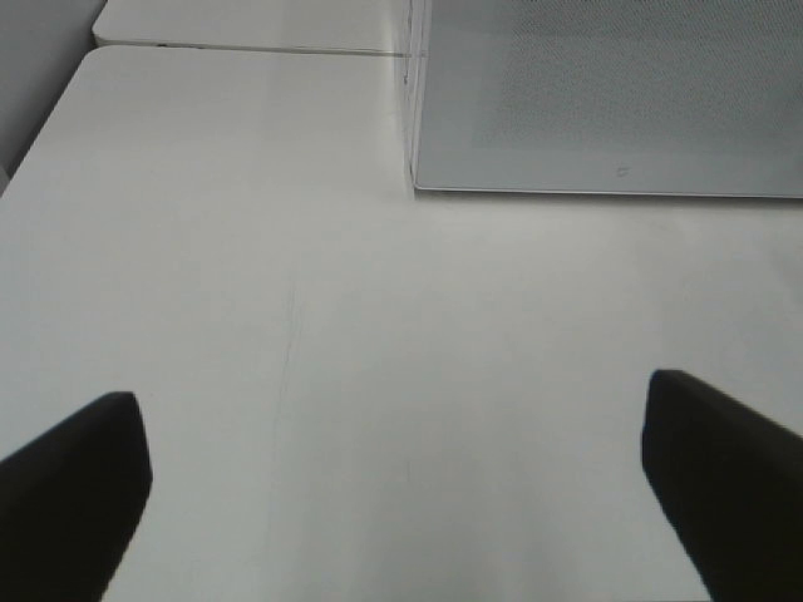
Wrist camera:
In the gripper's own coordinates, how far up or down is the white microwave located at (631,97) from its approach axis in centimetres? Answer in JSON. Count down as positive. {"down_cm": -3.1}
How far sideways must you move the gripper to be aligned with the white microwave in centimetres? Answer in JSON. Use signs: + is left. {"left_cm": -17.7}
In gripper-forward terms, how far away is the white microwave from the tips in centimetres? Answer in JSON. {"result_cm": 37.2}
